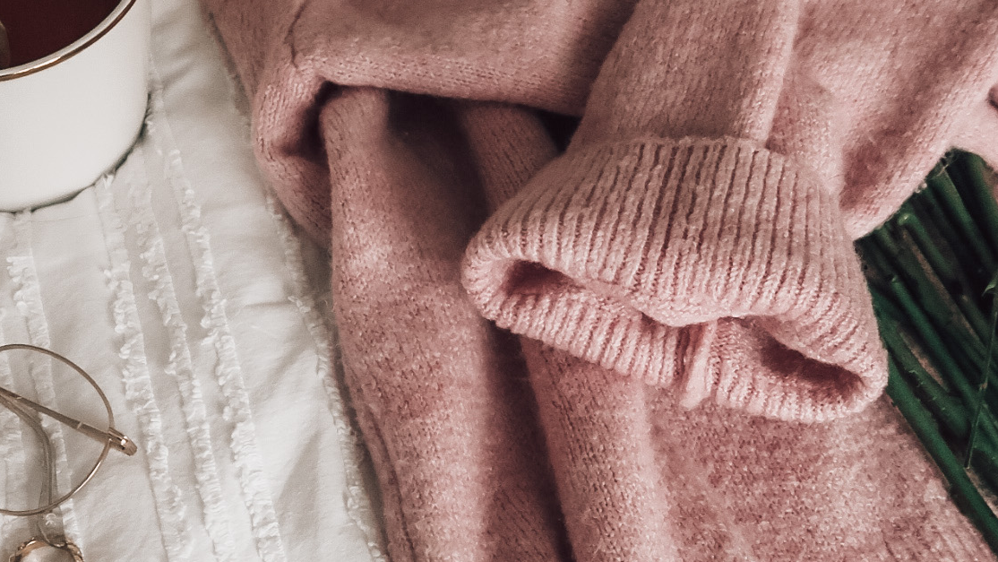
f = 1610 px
In the real scene, the white mug located at [30, 98] and the ribbed sweater cuff located at [689, 274] are separated by 0.189 m, point to point.
The white mug located at [30, 98] appears at a camera distance of 0.454 m.
The distance between the camera and the round eyeglass lens located at [27, 429] comes out to 0.463 m.
The camera sees the ribbed sweater cuff located at [689, 274] at a depth of 0.406 m.
Point [552, 65] has a depth from the camera of 0.483 m.
